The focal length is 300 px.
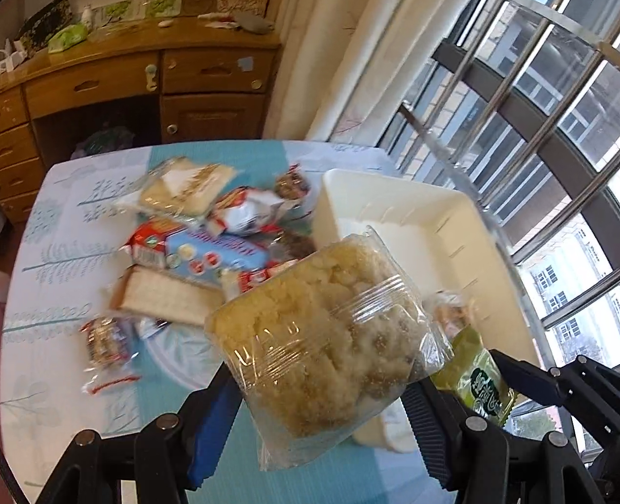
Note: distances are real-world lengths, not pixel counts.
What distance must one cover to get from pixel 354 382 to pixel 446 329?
11.19 inches

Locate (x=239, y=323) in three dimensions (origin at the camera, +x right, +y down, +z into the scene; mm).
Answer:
(-24, 24, 96)

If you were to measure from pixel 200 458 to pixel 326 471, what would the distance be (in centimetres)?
24.1

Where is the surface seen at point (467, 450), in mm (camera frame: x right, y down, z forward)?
(42, 52, 59)

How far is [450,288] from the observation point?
0.41 m

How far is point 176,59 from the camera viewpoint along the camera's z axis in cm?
65.9

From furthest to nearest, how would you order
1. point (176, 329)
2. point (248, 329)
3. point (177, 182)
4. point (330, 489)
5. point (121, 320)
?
point (177, 182), point (176, 329), point (121, 320), point (330, 489), point (248, 329)

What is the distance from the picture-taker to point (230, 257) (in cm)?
28.9

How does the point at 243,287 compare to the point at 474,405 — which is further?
the point at 243,287

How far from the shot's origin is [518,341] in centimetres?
30.3

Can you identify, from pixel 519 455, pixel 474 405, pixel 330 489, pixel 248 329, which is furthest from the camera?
pixel 330 489

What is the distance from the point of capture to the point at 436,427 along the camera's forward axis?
6.9 centimetres

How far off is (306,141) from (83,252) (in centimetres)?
41.9

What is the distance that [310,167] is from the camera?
0.49m

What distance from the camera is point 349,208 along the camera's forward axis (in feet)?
1.35

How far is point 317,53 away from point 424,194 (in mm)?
287

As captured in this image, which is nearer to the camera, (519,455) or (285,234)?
(519,455)

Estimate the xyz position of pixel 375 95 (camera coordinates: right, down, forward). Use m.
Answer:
(0.107, -0.265, 0.446)

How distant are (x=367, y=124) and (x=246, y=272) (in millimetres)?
386

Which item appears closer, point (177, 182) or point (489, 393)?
point (489, 393)

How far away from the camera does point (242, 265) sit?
28.6cm

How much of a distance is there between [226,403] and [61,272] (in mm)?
342

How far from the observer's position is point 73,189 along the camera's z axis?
13.77 inches
